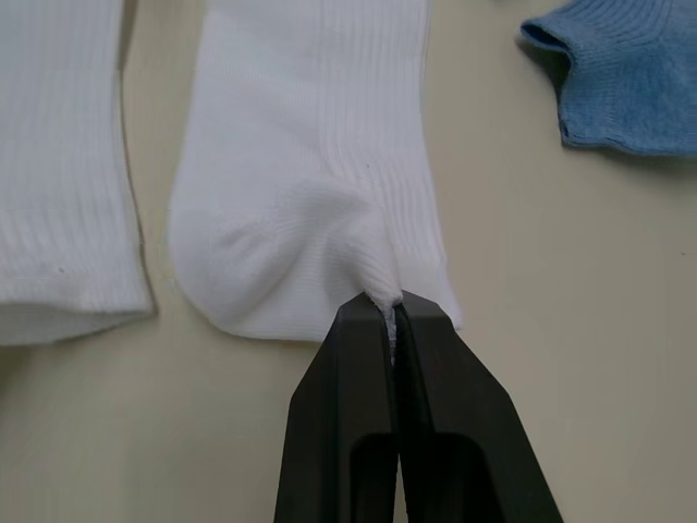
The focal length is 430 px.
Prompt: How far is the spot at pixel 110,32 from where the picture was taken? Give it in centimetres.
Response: Approximately 13.6 cm.

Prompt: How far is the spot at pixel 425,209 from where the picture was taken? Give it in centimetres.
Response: Approximately 13.8 cm.

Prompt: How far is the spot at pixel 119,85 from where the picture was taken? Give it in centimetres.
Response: Approximately 13.3 cm.

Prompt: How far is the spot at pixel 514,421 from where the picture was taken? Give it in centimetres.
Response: Approximately 6.1 cm.

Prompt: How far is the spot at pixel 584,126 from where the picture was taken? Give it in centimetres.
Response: Approximately 16.5 cm.

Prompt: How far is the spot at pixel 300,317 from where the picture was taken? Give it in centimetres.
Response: Approximately 11.3 cm.

